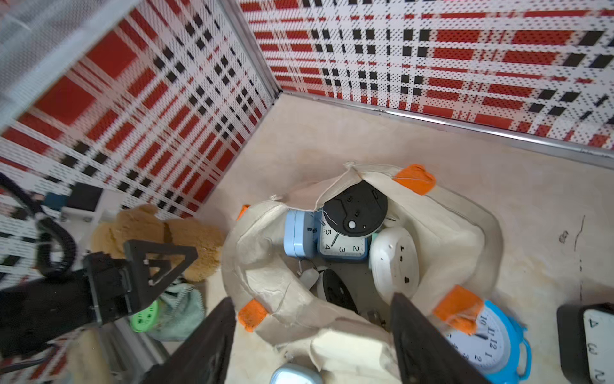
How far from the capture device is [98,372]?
0.45 meters

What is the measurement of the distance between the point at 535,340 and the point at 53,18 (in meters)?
0.86

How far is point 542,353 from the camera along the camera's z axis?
30.7 centimetres

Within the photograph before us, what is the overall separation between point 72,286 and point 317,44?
0.61 metres

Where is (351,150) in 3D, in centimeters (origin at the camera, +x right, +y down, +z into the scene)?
(10.9, -9.2, 55.5)

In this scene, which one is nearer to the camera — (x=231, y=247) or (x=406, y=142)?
(x=231, y=247)

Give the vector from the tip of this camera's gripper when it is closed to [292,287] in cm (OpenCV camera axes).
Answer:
(-2.5, 8.4, 21.9)

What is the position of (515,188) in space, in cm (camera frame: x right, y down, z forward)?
(38.9, 0.0, 40.5)

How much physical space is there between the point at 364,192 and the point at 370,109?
31.7cm

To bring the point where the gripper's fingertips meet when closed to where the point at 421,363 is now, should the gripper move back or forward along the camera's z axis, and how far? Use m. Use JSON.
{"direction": "back", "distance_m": 0.020}

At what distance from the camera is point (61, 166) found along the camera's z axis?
40.9 centimetres

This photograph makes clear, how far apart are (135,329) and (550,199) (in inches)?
33.48

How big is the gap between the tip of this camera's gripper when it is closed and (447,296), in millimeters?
183

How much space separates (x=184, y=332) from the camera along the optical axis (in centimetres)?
47.3

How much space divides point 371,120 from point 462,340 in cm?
46.4

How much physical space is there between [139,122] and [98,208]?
1.071 ft

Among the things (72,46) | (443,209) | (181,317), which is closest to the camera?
(443,209)

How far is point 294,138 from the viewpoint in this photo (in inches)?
24.97

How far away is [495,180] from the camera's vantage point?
1.384 feet

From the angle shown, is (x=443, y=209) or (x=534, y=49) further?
(x=534, y=49)

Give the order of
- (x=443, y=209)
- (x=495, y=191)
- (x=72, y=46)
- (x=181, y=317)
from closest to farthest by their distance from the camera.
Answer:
(x=443, y=209) < (x=72, y=46) < (x=495, y=191) < (x=181, y=317)

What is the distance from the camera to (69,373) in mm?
464

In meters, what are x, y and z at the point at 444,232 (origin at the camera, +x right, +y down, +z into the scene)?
(0.175, 0.052, 0.278)

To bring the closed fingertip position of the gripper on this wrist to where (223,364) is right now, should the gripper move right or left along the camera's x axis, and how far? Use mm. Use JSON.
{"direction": "left", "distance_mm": 35}

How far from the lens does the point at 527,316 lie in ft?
1.07

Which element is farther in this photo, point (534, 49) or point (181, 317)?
point (181, 317)

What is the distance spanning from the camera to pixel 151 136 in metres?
0.52
